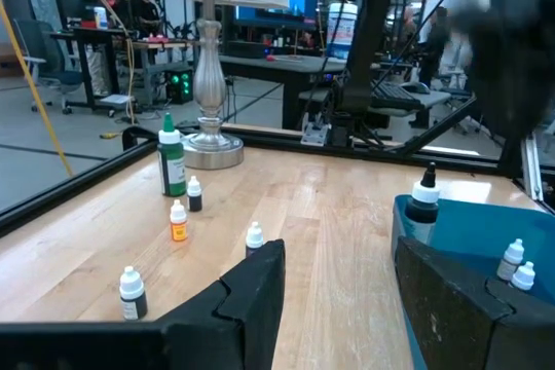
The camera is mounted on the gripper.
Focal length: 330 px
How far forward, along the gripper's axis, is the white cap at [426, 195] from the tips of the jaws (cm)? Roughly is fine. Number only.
23
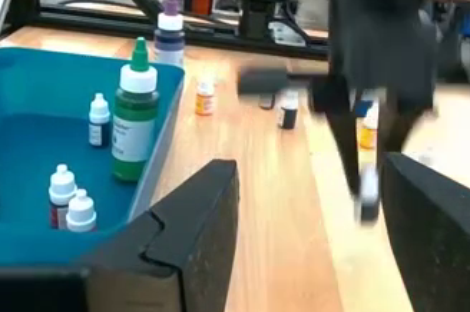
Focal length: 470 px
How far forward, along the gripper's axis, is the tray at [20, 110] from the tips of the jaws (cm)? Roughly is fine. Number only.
32
